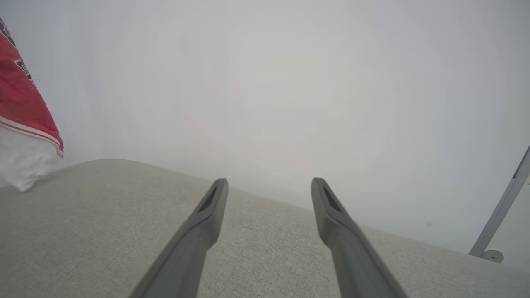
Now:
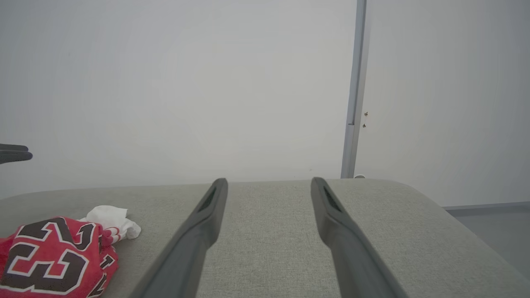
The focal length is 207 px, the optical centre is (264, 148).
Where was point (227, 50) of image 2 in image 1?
[358, 43]
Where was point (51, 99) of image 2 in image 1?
[159, 73]
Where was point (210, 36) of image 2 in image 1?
[341, 22]
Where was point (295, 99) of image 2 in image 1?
[439, 124]
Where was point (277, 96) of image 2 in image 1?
[412, 115]
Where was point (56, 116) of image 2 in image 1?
[159, 91]
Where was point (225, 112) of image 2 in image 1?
[330, 121]
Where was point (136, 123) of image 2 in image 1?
[228, 114]
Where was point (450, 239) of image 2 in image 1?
out of view
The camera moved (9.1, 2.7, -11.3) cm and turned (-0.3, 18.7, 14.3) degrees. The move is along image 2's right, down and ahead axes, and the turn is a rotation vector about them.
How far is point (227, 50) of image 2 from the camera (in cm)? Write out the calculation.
Match in image 1: (358, 43)
Lens distortion: small
Corrected for the turn = (358, 43) rotated by (0.3, -18.7, -14.3) degrees = (259, 38)
Shift in x = 259 - 227 = 32 px
Pixels from centre = 259 - 264 = -5 px
Depth = (focal length * move right - pixels from centre * move ahead) / shift = (207 * 9.1 - (-5) * (-11.3)) / 32 = (1883.7 - 56.5) / 32 = 1827.2 / 32 = 57.1 cm
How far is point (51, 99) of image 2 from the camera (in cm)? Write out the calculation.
Match in image 1: (159, 73)
Lens distortion: too large to triangulate
Depth by eye ~ 58.4 cm
